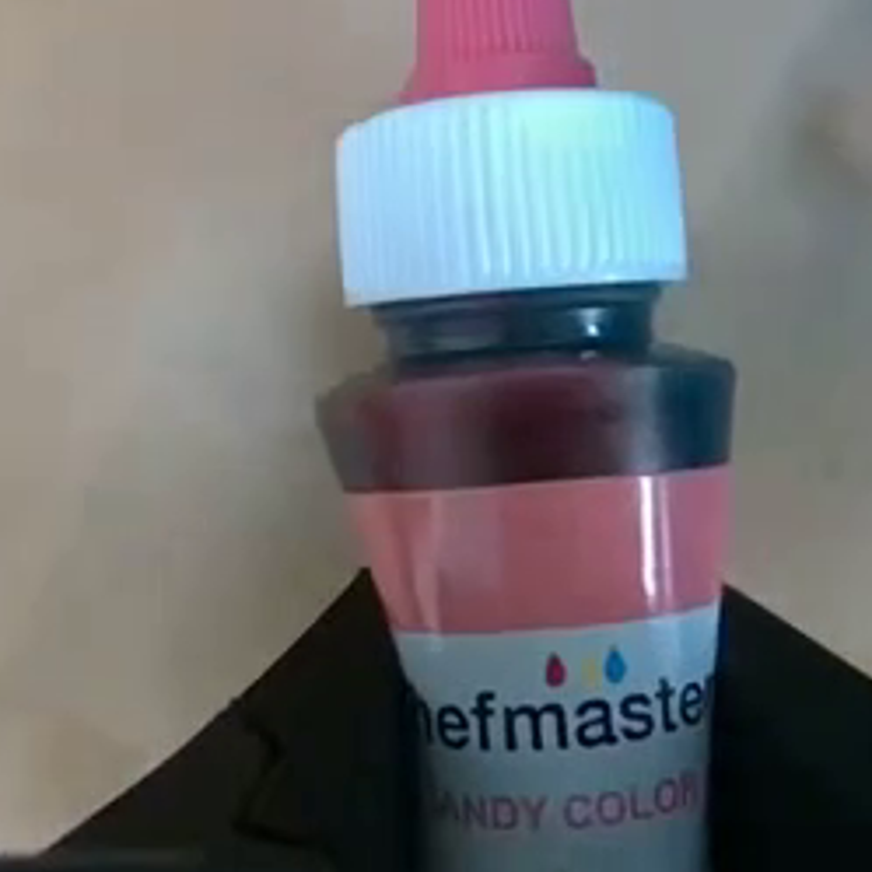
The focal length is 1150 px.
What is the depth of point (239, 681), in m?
0.111
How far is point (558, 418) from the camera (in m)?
0.076
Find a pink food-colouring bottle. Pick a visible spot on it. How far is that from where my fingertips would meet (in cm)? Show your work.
Where the fingertips would meet: at (562, 627), depth ≈ 10.9 cm
Pink food-colouring bottle: at (530, 439), depth ≈ 7.6 cm
Ahead = object depth - fingertip depth = 7.6 - 10.9 = -3.3 cm
Right of the fingertips ≈ -0.5 cm
Down from the fingertips ≈ -1.8 cm
Distance = √(ahead² + right² + down²) = √((-3.3)² + (-0.5)² + (-1.8)²) = 3.8 cm
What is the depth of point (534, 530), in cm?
7.6
